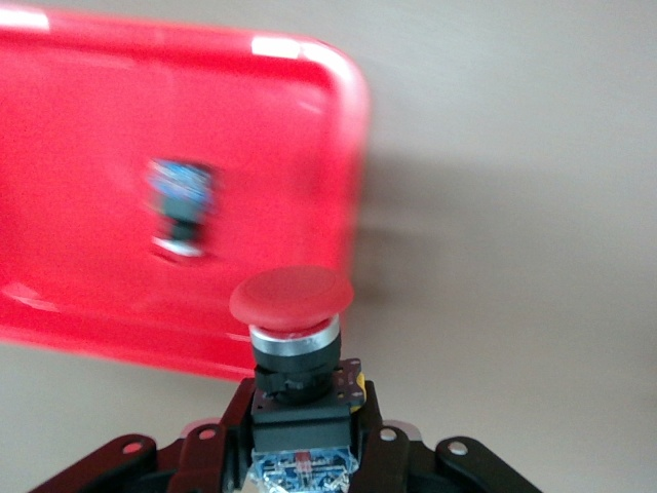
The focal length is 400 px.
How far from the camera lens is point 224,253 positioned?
0.330 m

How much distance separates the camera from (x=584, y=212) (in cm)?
28.5

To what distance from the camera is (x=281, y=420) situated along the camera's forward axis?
135 mm

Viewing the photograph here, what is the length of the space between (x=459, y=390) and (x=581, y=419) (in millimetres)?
111

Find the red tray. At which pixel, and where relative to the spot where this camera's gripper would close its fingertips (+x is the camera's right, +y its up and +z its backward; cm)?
(102, 155), offset (-17.1, 13.7, -14.7)

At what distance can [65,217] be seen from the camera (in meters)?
0.336

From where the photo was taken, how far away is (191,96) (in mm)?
285

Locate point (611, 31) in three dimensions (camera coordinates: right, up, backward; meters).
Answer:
(0.172, 0.135, -0.243)

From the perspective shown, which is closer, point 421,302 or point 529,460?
point 421,302

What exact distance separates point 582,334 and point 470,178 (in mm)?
163

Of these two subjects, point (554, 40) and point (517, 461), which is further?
point (517, 461)

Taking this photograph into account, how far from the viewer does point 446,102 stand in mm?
268

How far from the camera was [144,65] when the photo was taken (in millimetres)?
281

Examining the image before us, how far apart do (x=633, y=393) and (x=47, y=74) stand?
1.745 feet

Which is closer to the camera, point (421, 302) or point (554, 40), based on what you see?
point (554, 40)

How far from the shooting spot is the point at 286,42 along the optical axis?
258 mm

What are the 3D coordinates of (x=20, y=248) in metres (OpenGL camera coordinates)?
(-0.278, 0.003, -0.352)

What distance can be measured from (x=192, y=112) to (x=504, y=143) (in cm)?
22.4
